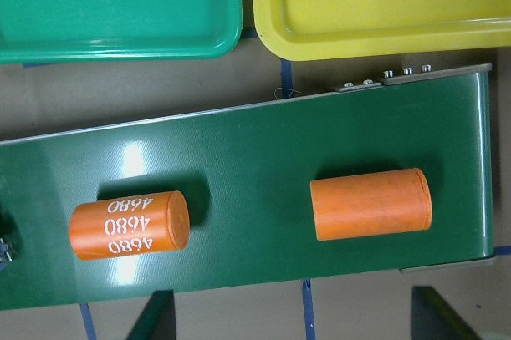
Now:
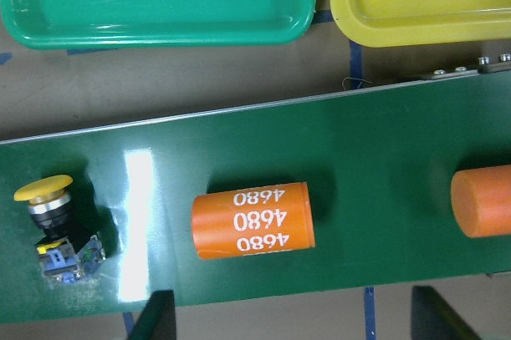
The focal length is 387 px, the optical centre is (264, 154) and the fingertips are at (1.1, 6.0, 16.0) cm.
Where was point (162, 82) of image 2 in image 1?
[109, 92]
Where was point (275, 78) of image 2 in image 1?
[211, 89]
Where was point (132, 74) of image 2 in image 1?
[82, 86]
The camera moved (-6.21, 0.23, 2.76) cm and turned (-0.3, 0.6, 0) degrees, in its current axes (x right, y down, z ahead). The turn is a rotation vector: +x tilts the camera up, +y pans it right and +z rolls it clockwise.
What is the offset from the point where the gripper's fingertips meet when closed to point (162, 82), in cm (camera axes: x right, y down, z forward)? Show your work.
In image 1: (109, 92)
Lens distortion: small
With the camera's turn undone = (109, 92) rotated by (0.3, -0.6, 0) degrees = (104, 90)
Disparity in x = 104 - 162 = -58 px
Pixels from centre = 104 - 264 = -160 px
Depth = (focal length * move right - pixels from centre * move ahead) / disparity = (387 * (-6.21) - (-160) * 2.76) / (-58) = (-2403.27 - (-441.6)) / (-58) = -1961.67 / (-58) = 33.8 cm
Right of the camera = (x - centre x) * depth / focal length = (162 - 264) * 33.8 / 387 = -8.9 cm
Down from the camera = (y - centre y) * depth / focal length = (82 - 154) * 33.8 / 387 = -6.3 cm
Offset = (right, down, depth) - fingertips = (-8.9, -6.3, 33.8) - (1.1, 6.0, 16.0) = (-10.0, -12.3, 17.8) cm
Between the fingers? no
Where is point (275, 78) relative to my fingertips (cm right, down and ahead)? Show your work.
In image 1: (211, 89)
Lens distortion: small
With the camera's turn undone = (211, 89) rotated by (0.3, -0.6, 0) degrees = (207, 87)
Disparity in x = 207 - 275 = -68 px
Pixels from centre = 207 - 264 = -57 px
Depth = (focal length * move right - pixels from centre * move ahead) / disparity = (387 * (-6.21) - (-57) * 2.76) / (-68) = (-2403.27 - (-157.32)) / (-68) = -2245.95 / (-68) = 33.0 cm
Right of the camera = (x - centre x) * depth / focal length = (275 - 264) * 33.0 / 387 = 0.9 cm
Down from the camera = (y - centre y) * depth / focal length = (78 - 154) * 33.0 / 387 = -6.5 cm
Offset = (right, down, depth) - fingertips = (0.9, -6.5, 33.0) - (1.1, 6.0, 16.0) = (-0.2, -12.5, 17.0) cm
Between the fingers? no
